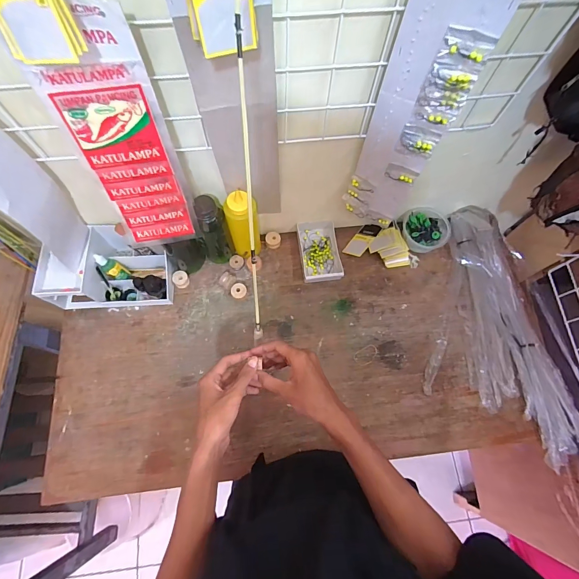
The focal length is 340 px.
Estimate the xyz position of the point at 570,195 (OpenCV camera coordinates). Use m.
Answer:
(0.423, -0.142, 0.505)

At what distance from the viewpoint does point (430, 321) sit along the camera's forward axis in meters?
0.72

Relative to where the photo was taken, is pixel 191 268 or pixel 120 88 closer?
pixel 120 88

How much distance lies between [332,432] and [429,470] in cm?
111.2

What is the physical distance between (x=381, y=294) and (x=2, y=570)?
1.50 meters

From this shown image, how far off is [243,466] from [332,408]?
0.896 feet

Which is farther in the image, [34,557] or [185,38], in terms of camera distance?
[34,557]

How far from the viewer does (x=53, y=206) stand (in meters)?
0.54

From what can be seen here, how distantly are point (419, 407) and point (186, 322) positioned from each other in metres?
0.50

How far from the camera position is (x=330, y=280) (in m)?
0.73

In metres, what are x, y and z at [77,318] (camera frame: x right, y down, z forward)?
(-0.448, 0.062, 0.709)

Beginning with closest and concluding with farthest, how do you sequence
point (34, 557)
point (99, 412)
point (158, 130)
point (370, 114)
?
point (158, 130), point (370, 114), point (99, 412), point (34, 557)

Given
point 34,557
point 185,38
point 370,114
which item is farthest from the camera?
point 34,557

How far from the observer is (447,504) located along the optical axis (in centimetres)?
125.4

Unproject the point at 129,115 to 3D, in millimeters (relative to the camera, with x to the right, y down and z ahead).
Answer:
(-192, -209, 403)

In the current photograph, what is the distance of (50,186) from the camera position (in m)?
0.52

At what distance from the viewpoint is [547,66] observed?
0.44 metres

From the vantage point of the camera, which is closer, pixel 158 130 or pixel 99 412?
pixel 158 130

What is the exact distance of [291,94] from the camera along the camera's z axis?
44.1 centimetres

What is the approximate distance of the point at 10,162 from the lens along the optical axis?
1.448 feet

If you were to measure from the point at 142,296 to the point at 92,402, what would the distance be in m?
0.22

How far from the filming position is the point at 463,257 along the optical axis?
730mm

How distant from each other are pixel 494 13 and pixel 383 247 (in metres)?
0.44
